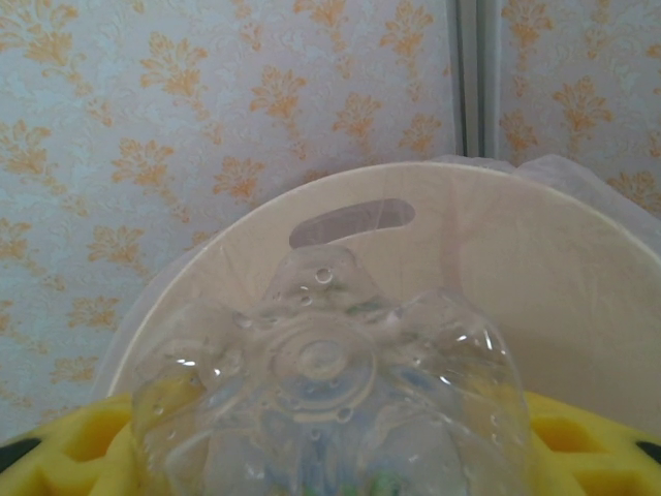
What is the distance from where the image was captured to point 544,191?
20.5 cm

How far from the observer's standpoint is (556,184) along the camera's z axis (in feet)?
0.66

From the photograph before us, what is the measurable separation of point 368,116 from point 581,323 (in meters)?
0.30

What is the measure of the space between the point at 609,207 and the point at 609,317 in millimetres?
62

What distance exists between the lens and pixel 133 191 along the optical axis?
383 millimetres

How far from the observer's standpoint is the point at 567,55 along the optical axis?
34.1 centimetres

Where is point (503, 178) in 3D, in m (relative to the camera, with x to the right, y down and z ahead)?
(0.092, -0.036, 0.219)

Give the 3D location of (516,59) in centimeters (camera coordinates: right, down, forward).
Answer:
(18.0, -18.3, 39.5)

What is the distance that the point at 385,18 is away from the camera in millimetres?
382

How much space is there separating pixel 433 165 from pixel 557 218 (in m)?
0.07

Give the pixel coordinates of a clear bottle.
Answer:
(325, 382)

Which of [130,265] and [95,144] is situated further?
[130,265]

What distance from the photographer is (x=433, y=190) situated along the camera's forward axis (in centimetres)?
25.4

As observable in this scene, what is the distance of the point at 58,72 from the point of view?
30.3 centimetres

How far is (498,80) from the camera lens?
43.1 cm

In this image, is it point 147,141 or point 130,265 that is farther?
point 130,265

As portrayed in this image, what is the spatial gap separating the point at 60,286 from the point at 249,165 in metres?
0.23

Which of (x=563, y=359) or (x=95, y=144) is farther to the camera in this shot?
(x=95, y=144)
